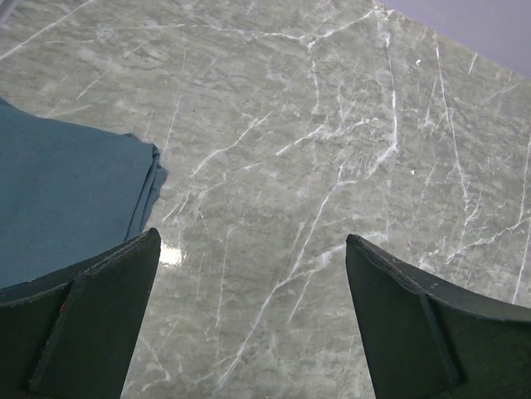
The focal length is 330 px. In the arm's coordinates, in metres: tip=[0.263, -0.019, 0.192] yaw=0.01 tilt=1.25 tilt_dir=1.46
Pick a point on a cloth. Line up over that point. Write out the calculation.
Cloth: at (80, 186)
Where the gripper would land: (196, 280)
Gap right in the image ~ -0.111 m
Gap up in the image ~ 0.072 m
Image right, in the arm's axes = (cos(yaw), sin(yaw)) = (cos(0.01), sin(0.01)) = (1.000, 0.010)
Image up, in the arm's axes = (-sin(yaw), cos(yaw)) = (-0.010, 1.000)
Move = gap right * image right + gap up * image up = -0.111 * (1.000, 0.010) + 0.072 * (-0.010, 1.000) = (-0.112, 0.071) m
Goal = tip + move = (0.263, -0.019) + (-0.112, 0.071) = (0.151, 0.052) m
Length of the move = sqrt((-0.112)**2 + 0.071**2) = 0.133 m
Lined up before the move (within 0.02 m)? 0.133 >= 0.02, so no
